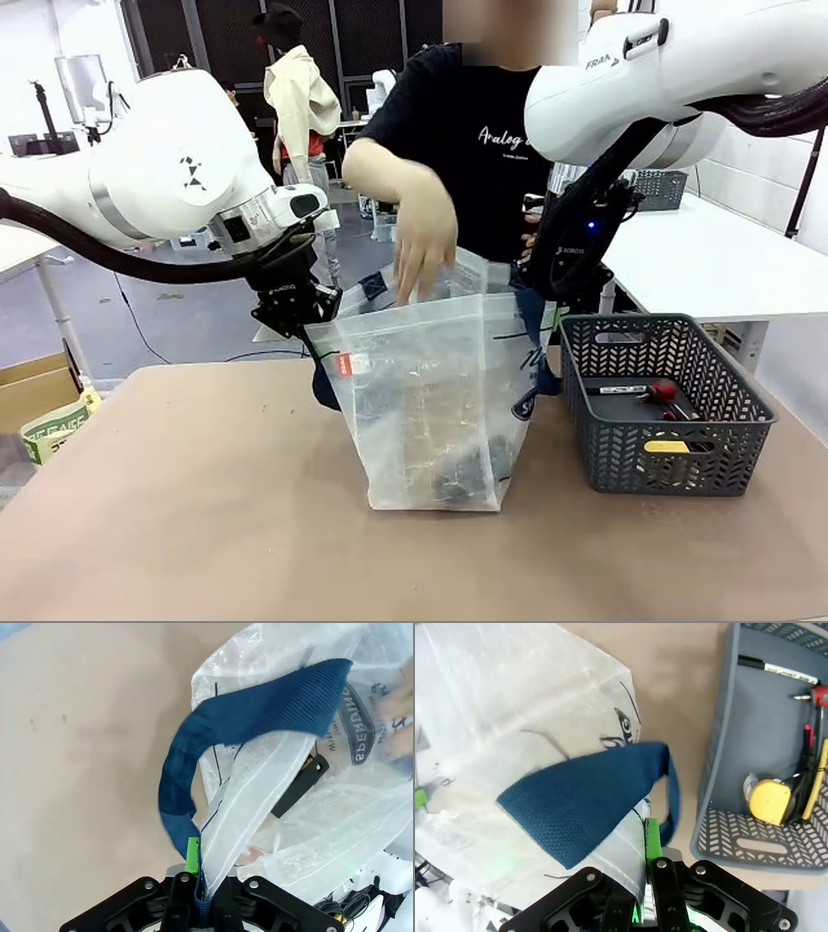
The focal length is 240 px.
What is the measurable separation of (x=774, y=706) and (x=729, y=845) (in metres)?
0.23

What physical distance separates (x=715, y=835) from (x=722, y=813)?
0.259 ft

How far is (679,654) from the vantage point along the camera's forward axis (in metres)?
0.32

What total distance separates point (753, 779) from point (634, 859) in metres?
0.33

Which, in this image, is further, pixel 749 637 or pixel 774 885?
pixel 774 885

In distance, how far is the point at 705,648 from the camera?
0.30m

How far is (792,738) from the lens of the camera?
307 mm

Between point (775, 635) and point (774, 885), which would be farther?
point (774, 885)

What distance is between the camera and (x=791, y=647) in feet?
0.84

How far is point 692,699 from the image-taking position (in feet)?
1.12

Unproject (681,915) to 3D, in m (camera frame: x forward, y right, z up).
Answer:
(0.071, 0.022, -0.045)

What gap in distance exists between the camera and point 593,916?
3.91 inches

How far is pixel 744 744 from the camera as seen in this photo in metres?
0.34

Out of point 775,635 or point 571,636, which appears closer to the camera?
point 775,635

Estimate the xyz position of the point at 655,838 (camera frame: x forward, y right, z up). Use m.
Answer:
(0.130, 0.021, -0.030)

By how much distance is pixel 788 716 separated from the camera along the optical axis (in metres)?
0.30

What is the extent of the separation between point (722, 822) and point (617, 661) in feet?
1.05

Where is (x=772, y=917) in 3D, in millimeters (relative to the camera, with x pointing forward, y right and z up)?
(61, 56, -48)

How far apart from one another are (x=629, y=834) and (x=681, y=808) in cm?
30.7

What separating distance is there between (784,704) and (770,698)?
26 mm

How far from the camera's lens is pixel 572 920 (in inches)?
3.42
